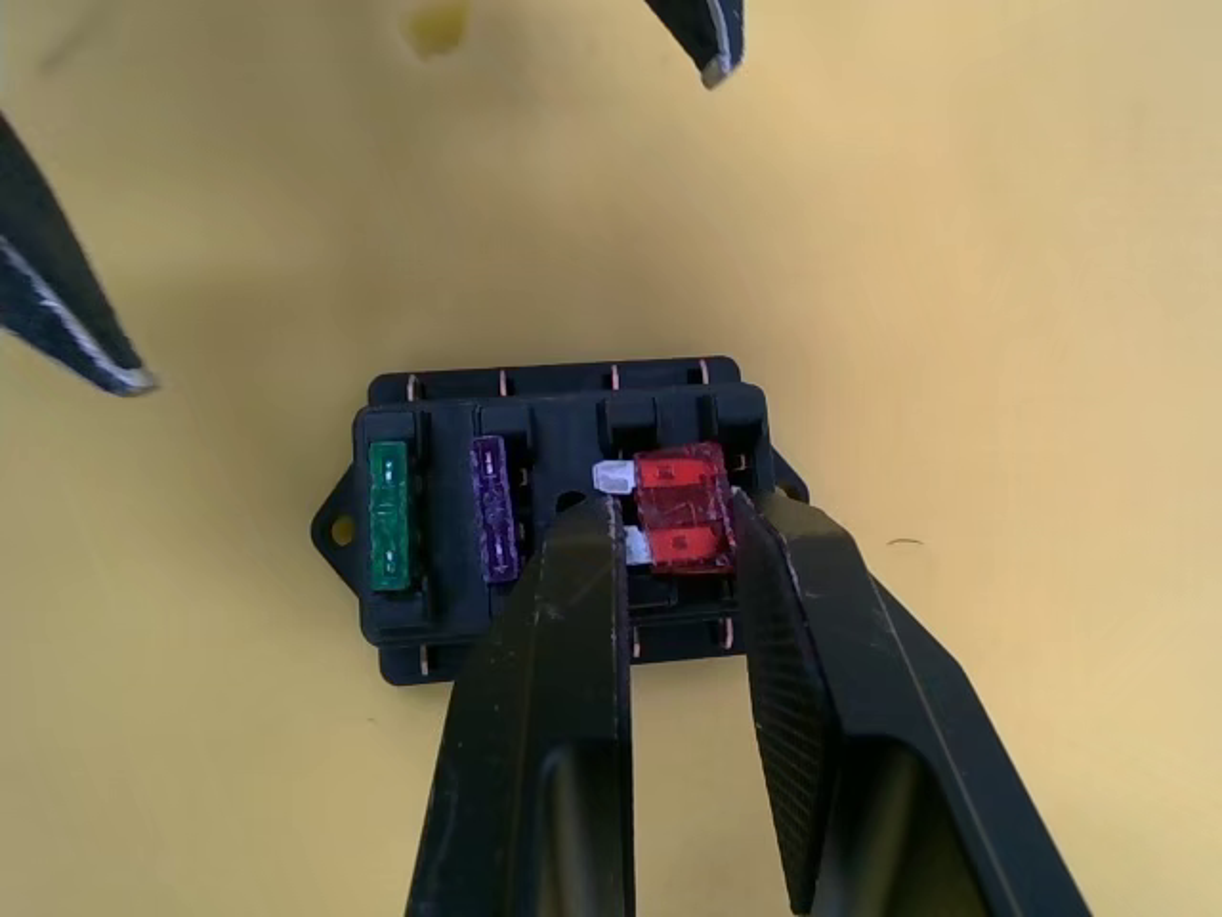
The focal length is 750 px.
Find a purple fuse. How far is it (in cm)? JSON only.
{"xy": [493, 505], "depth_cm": 10.7}
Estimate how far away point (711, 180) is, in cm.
14.1
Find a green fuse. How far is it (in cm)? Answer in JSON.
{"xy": [392, 512], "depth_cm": 10.4}
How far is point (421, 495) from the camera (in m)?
0.109
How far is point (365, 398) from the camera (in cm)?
12.9
